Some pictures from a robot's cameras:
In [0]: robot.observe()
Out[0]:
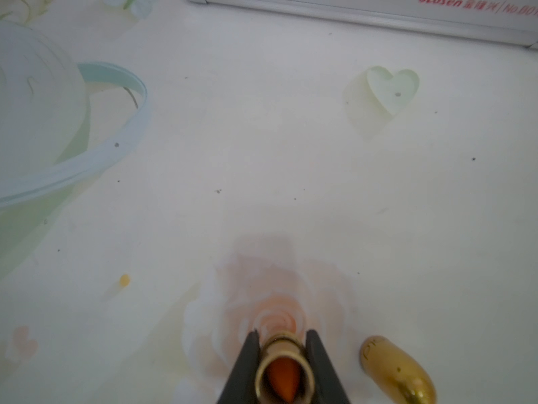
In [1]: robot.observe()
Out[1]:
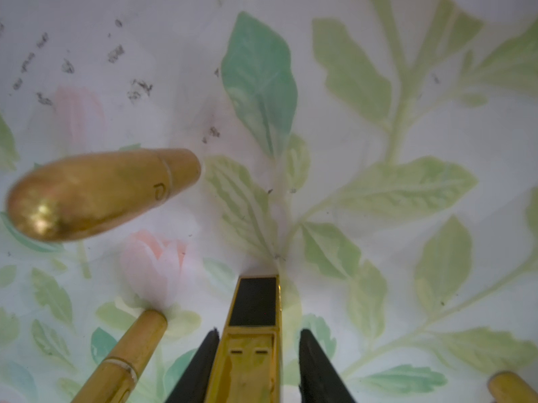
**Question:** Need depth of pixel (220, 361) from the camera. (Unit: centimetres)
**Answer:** around 7.5 cm

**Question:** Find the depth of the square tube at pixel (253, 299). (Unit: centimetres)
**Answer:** around 10.4 cm

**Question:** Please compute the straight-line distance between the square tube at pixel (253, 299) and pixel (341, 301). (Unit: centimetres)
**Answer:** around 5.1 cm

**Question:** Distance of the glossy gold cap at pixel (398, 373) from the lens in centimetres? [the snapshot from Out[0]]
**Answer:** around 8.3 cm

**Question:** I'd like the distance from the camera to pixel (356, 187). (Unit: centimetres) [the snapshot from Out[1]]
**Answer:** around 10.9 cm

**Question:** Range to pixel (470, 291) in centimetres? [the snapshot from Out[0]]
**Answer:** around 11.3 cm

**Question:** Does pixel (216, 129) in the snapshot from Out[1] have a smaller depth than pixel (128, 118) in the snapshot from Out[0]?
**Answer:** yes

